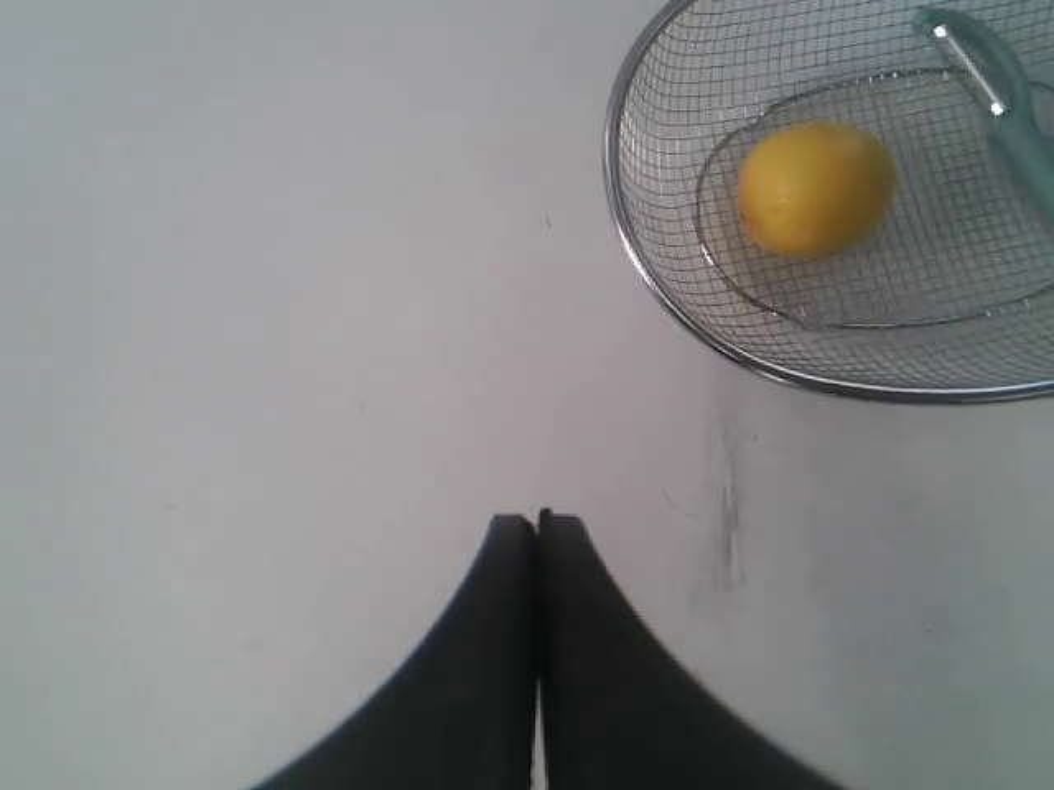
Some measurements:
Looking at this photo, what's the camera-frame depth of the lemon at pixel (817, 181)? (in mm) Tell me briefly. The depth of the lemon at pixel (817, 181) is 326 millimeters.
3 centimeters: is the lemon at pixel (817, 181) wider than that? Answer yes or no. yes
